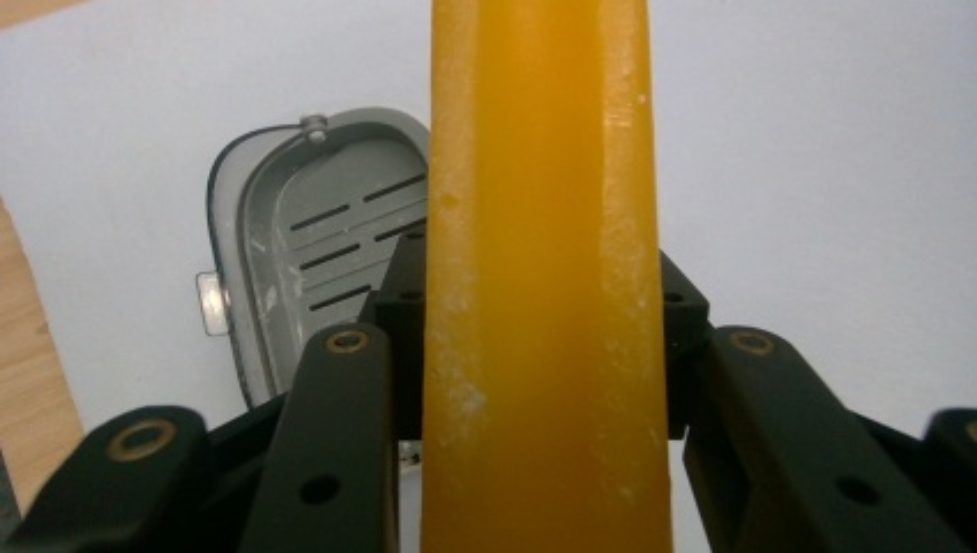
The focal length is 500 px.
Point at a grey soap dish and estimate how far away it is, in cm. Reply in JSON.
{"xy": [316, 190], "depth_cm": 19.2}
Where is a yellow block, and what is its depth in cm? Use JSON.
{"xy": [547, 434], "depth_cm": 7.0}
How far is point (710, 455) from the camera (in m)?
0.075
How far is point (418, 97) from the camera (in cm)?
23.9
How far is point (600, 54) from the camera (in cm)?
7.8
